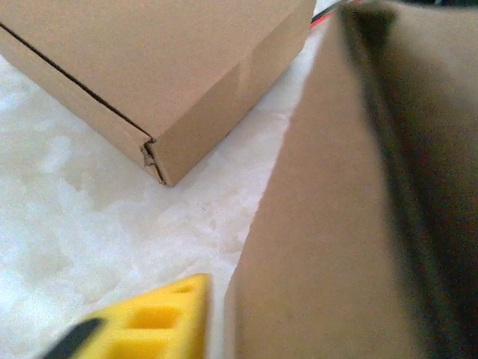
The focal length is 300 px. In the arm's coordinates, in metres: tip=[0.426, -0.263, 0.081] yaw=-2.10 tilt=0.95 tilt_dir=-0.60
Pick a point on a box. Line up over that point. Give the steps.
Box: at (161, 75)
Spot straight below the gripper: (222, 308)
Gap right in the image ≈ -0.037 m
Gap up in the image ≈ 0.101 m
Image right, in the arm's axes = (cos(yaw), sin(yaw)) = (cos(-2.10), sin(-2.10)) = (-0.505, -0.863)
Image up, in the arm's axes = (-sin(yaw), cos(yaw)) = (0.863, -0.505)
Move = gap right × image right + gap up × image up = -0.037 × (-0.505, -0.863) + 0.101 × (0.863, -0.505) = (0.106, -0.019) m
Target = tip + move = (0.426, -0.263) + (0.106, -0.019) = (0.532, -0.282) m
Length of the move = √(0.106² + (-0.019)²) = 0.108 m
Lined up already (within 0.02 m)? 0.108 ≥ 0.02, so no
